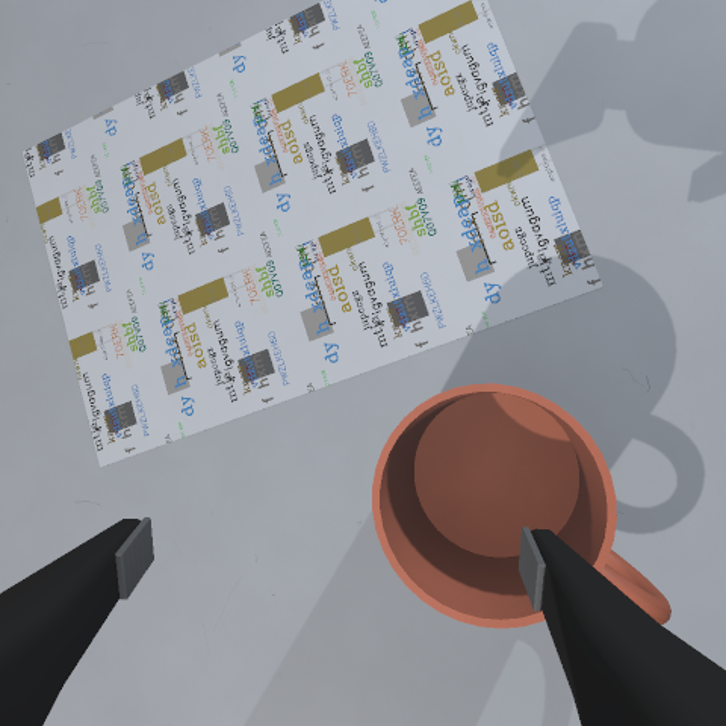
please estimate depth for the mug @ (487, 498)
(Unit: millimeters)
277
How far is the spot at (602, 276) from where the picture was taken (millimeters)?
273
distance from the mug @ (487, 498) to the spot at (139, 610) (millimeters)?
207
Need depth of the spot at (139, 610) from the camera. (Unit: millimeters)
326
